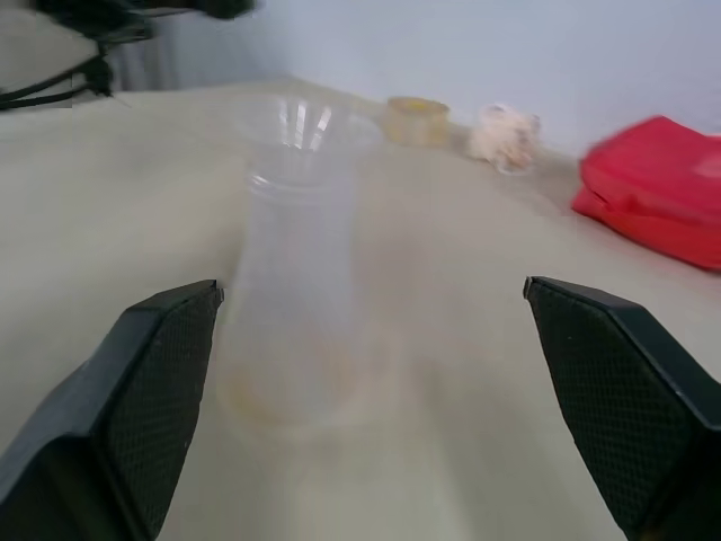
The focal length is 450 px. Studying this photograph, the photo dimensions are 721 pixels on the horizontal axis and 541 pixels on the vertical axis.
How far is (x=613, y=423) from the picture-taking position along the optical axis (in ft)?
0.23

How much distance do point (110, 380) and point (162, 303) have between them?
21 mm

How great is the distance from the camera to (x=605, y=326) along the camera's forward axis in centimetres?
7.2

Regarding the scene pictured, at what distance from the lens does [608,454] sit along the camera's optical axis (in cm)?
7.1

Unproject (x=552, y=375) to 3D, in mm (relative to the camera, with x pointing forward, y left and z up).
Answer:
(91, -41, -22)

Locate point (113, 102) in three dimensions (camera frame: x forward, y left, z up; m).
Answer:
(0.783, 0.425, 0.299)

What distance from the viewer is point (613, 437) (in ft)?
0.23

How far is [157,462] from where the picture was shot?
2.63 inches

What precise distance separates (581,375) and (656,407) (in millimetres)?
17

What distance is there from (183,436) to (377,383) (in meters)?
0.20

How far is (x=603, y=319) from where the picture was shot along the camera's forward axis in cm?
7.3

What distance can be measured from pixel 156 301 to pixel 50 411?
0.03 metres

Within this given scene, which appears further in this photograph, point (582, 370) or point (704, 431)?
point (582, 370)

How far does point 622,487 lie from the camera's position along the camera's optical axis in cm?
6.8

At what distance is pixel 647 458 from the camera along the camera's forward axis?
63 mm

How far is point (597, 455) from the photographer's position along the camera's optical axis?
0.242ft

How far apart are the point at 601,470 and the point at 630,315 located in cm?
2.6

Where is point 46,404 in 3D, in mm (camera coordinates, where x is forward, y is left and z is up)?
(57, 40, -17)
